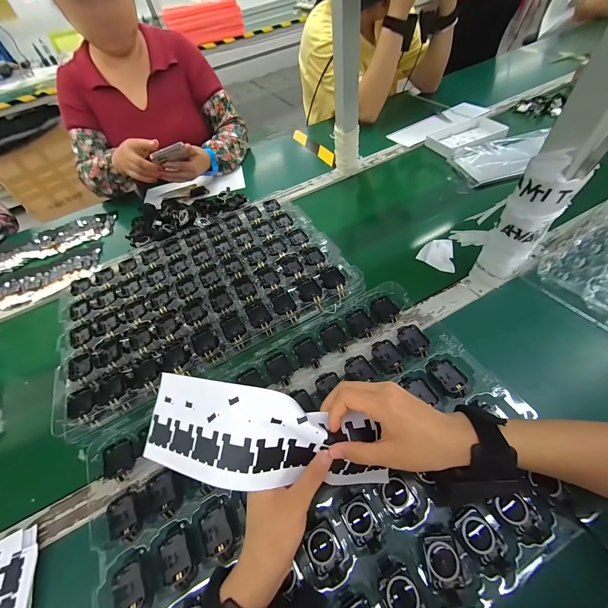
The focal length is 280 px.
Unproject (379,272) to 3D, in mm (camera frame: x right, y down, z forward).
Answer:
(365, -153, 1327)

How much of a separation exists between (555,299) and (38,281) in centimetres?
98.5

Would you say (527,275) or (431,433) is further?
(527,275)

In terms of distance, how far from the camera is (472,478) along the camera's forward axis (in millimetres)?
253

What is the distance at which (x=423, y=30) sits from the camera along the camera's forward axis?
2.545 ft

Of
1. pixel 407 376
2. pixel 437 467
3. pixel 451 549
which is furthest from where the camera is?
pixel 407 376

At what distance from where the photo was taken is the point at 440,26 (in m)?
0.74

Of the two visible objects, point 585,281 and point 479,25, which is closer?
point 585,281

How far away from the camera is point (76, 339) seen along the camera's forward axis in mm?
458

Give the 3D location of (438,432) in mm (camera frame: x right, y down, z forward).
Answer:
(119, 114, 243)

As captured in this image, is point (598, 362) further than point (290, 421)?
Yes

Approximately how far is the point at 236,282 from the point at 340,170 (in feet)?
1.37

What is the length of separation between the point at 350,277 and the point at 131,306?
0.39m

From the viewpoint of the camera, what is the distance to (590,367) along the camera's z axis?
46.6 cm

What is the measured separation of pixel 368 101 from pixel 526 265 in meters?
0.67

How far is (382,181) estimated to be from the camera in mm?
1071

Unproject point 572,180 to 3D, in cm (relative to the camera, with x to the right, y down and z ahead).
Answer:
(29.1, -13.3, 29.7)

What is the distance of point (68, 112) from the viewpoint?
69.7cm

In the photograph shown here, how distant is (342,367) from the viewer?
1.274 ft

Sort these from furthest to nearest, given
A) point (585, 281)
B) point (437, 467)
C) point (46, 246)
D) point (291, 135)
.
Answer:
1. point (291, 135)
2. point (46, 246)
3. point (585, 281)
4. point (437, 467)

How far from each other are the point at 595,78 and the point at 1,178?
2.67 metres

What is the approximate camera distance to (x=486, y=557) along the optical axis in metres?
0.26

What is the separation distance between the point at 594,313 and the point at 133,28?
107.6 centimetres
